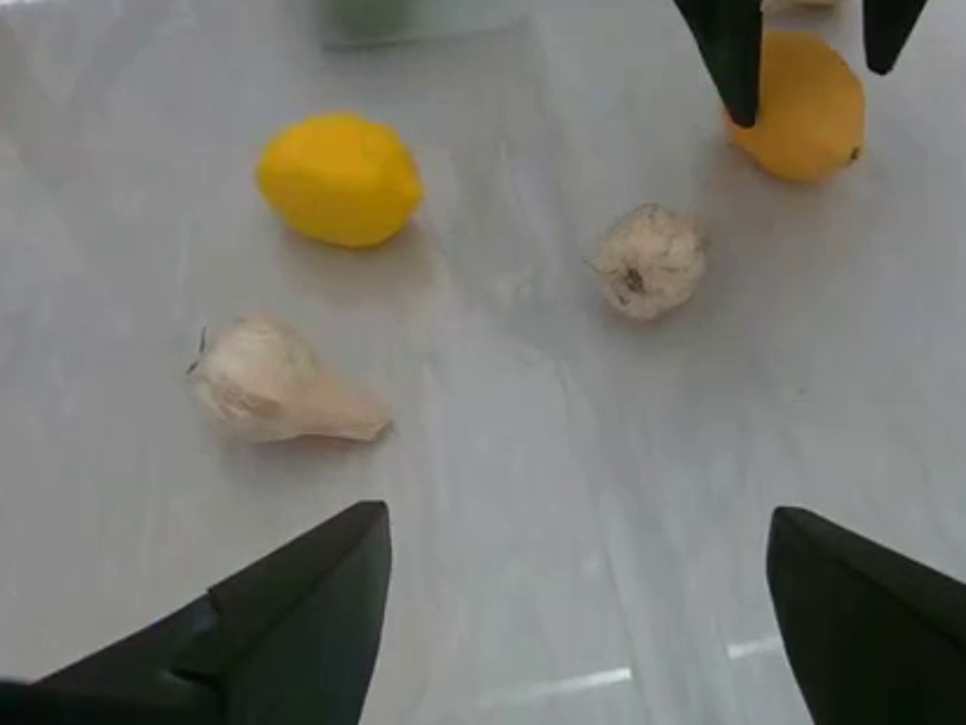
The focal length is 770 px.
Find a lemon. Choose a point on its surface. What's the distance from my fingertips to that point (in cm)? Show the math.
Where the fingertips would meet: at (590, 531), depth ≈ 10.9 cm
Lemon: at (336, 170), depth ≈ 29.0 cm
Forward = object depth − fingertip depth = 29.0 − 10.9 = 18.1 cm
Right of the fingertips ≈ -7.9 cm
Down from the fingertips ≈ -10.6 cm
Total distance = √(forward² + right² + down²) = √(18.1² + (-7.9)² + (-10.6)²) = 22.4 cm
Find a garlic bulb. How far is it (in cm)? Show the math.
Pixel: (648, 259)
Edge pixels: (600, 286), (699, 237)
Size in the image = √((699 − 600)² + (286 − 237)²) = 110 px
Real size ≈ 4.0 cm
Depth = focal length × real size / size in the image = 770 × 4.0 / 110 = 28.0 cm
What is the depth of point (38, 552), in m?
0.253
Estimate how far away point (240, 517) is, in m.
0.260
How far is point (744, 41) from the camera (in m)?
0.284
